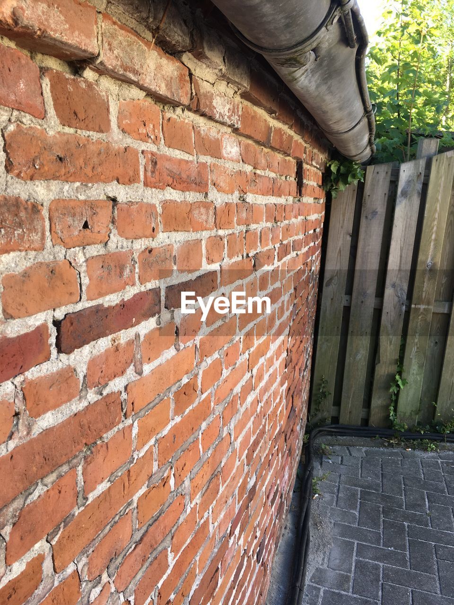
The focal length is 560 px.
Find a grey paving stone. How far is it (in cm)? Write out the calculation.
Position in the image: (410, 579)
Opposite edges: (383, 572), (438, 585)
Apparent size = sqrt((438 - 383)^2 + (585 - 572)^2) = 57 px
Actual size: about 20.5 cm
Distance = focal length * actual size / apparent size = 560 * 20.5 / 57 = 201.4 cm
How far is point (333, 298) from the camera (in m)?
2.909
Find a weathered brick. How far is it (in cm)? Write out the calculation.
Position in the image: (68, 157)
Opposite edges: (6, 149), (139, 167)
Apparent size = sqrt((139 - 6)^2 + (167 - 149)^2) = 134 px
Actual size: about 20.6 cm
Distance = focal length * actual size / apparent size = 560 * 20.6 / 134 = 86.1 cm
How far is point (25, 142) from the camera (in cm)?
81.3
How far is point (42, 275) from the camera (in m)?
0.838
